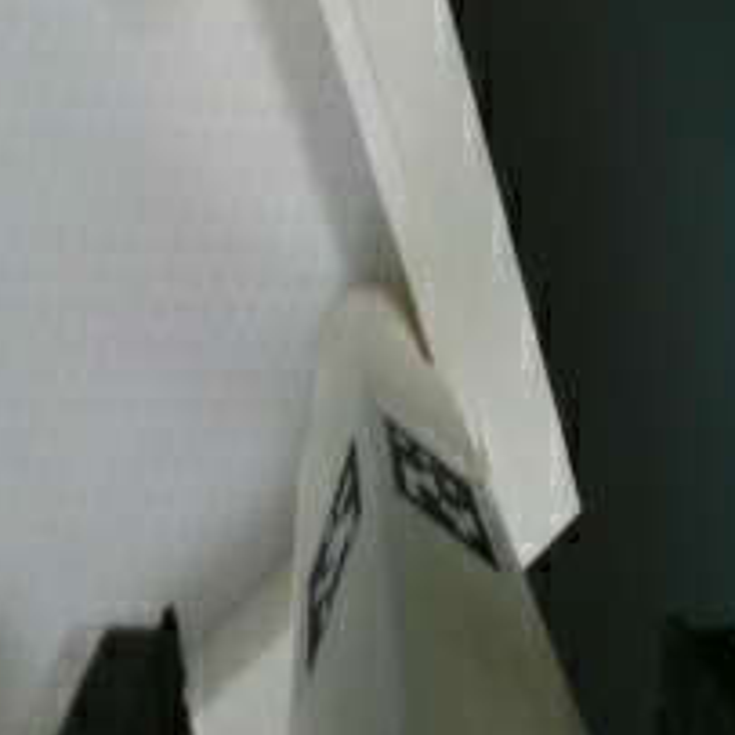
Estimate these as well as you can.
What's the camera's distance to the surface at (179, 12)? 0.161 m
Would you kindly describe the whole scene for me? A white piece with black-and-white printed markers on two of its sides extends up from the bottom of the view, with dark gripper fingers at the lower edges. Its far end is next to a long off-white bar, with a light grey surface on the left. The area on the right is very dark, and the picture is somewhat blurry.
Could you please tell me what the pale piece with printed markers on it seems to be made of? Smooth plastic
The surface at (378, 541) vs the surface at (715, 599), which is nearer the lens? the surface at (378, 541)
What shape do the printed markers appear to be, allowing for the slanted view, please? Square
From this vantage point, how far off is the surface at (139, 121)? 0.164 m
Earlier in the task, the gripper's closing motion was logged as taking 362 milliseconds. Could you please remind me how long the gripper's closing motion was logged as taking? It was logged as taking 362 milliseconds.
Between the leg at pixel (425, 508) and the surface at (222, 302), which is at greater depth? the surface at (222, 302)
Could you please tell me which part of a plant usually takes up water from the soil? The roots usually take up water from the soil.
